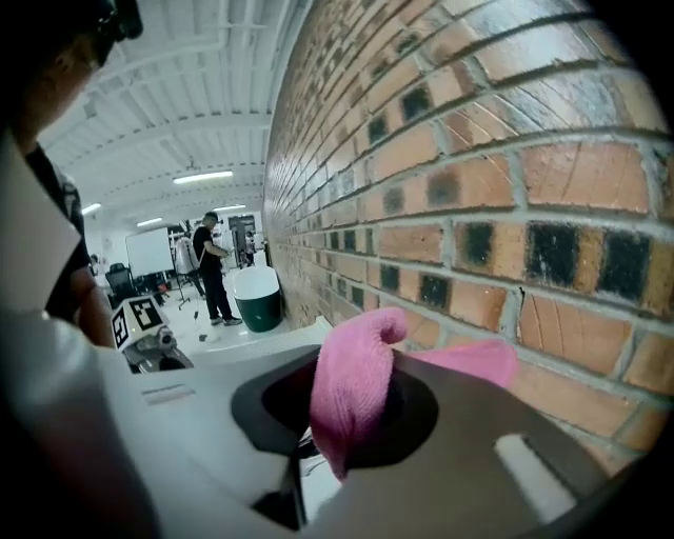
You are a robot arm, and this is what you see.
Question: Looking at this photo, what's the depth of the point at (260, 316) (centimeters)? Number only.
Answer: 188.5

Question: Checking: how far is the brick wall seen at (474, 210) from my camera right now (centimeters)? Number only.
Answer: 12.2

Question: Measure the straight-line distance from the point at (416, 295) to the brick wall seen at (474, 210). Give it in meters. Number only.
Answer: 0.128

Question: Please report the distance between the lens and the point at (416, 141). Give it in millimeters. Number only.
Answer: 156

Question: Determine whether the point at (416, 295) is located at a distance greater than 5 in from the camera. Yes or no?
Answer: yes

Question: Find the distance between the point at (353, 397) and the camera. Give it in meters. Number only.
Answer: 0.069

